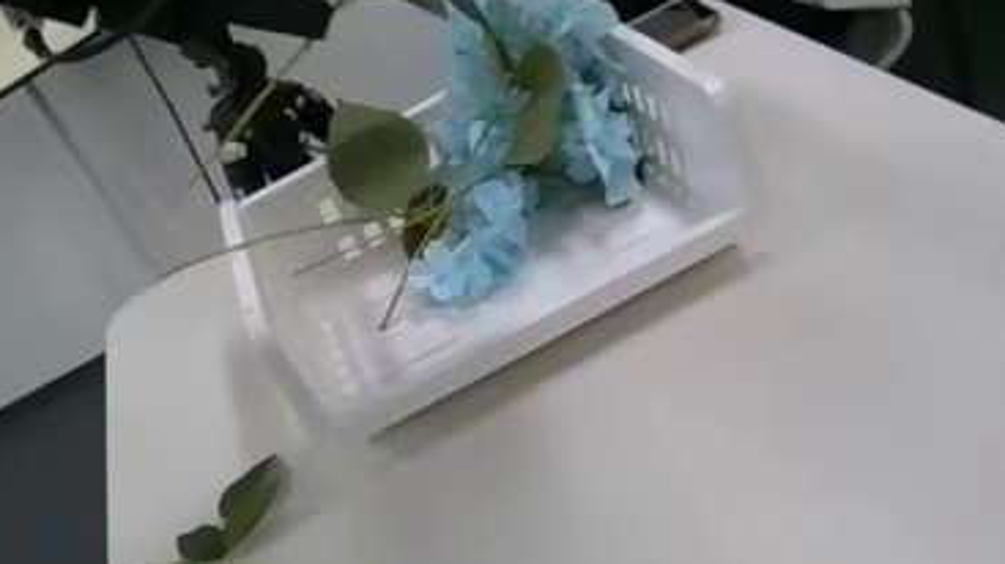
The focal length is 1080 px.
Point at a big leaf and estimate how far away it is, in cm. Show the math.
Pixel: (373, 160)
Endpoints: (377, 110), (377, 212)
Size in pixels = 212 - 110 = 102 px
Physical size: about 8.6 cm
Distance from the camera = focal length * physical size / size in pixels = 1080 * 8.6 / 102 = 91.1 cm
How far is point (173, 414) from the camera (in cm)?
94.2
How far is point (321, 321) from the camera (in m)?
0.93
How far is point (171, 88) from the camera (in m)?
2.40
